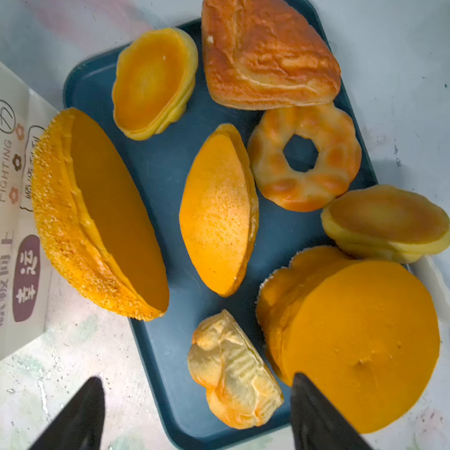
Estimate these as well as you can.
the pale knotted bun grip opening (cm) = 4.7
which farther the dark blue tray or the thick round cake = dark blue tray
